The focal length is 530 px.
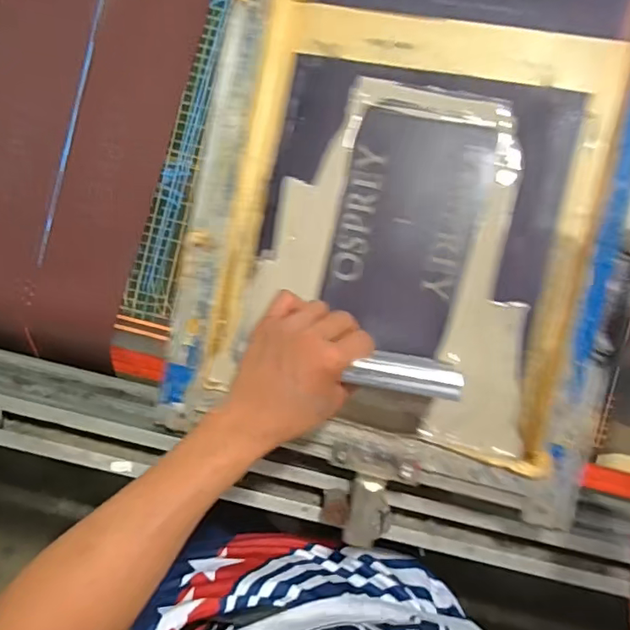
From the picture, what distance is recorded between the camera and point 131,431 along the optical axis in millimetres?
519

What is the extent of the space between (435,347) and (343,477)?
0.148 metres

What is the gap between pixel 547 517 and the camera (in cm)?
45.2

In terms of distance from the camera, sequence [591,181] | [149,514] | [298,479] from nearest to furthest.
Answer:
1. [149,514]
2. [591,181]
3. [298,479]

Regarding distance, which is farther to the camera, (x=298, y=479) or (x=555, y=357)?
(x=298, y=479)

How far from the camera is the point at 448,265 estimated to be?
486mm

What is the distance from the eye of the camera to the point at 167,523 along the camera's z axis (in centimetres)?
33.4

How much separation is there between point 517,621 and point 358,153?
1.101 metres

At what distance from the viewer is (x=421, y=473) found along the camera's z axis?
47.1 centimetres

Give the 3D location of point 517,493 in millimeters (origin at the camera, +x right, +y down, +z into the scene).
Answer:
(179, 159, 462)

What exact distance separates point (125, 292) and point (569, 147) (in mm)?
436

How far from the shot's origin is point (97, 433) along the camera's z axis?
0.520 metres

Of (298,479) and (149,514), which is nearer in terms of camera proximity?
(149,514)

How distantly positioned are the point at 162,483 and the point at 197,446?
0.032 m

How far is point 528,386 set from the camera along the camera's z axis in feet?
1.556

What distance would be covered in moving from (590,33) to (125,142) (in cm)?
43.6

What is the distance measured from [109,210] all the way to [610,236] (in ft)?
1.516

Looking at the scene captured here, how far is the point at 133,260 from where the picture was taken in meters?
0.534

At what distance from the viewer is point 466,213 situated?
485 millimetres

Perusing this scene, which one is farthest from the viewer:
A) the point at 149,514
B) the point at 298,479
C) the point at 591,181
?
the point at 298,479

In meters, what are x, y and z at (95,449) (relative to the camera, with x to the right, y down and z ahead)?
(-0.218, 0.135, 0.522)

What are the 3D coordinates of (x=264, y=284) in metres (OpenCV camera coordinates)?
(-0.049, -0.028, 0.514)

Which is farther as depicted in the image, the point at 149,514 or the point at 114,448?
the point at 114,448
